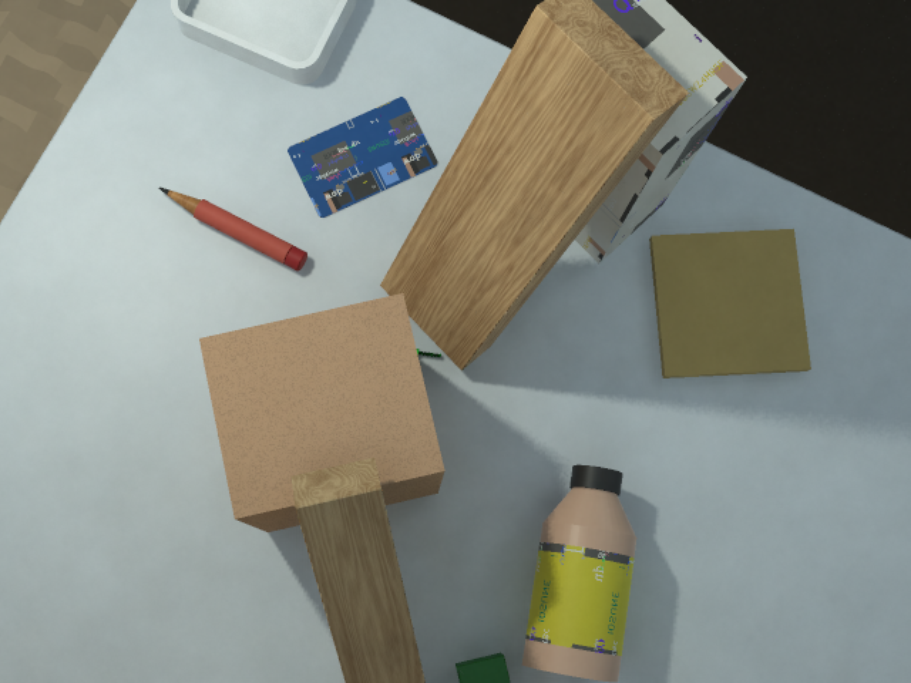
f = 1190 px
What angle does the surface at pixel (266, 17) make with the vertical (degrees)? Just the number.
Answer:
90
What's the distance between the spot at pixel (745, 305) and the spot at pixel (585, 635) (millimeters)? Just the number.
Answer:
236
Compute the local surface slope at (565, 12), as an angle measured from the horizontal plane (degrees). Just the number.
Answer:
24
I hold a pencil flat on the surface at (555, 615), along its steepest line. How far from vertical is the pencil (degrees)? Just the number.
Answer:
56
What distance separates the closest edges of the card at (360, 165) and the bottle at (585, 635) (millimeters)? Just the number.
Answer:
216
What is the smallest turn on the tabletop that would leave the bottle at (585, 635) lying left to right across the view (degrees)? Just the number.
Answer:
81
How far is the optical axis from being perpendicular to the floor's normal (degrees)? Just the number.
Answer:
78
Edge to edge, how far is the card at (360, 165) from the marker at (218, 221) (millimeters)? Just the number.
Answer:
27
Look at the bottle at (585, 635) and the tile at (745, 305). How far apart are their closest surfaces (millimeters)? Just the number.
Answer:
73
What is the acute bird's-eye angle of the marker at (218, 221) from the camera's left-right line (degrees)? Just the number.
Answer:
28
